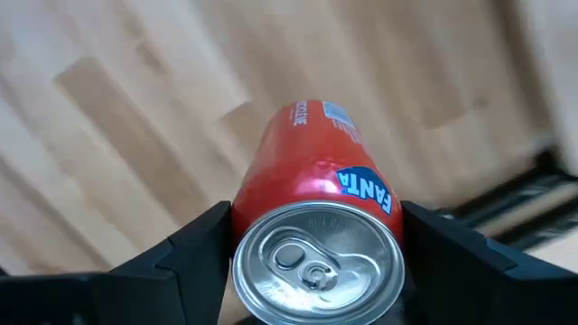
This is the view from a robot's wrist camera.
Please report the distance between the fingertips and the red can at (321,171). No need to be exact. About 3 centimetres from the red can at (321,171).
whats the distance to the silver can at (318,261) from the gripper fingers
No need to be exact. About 2 centimetres from the silver can at (318,261).
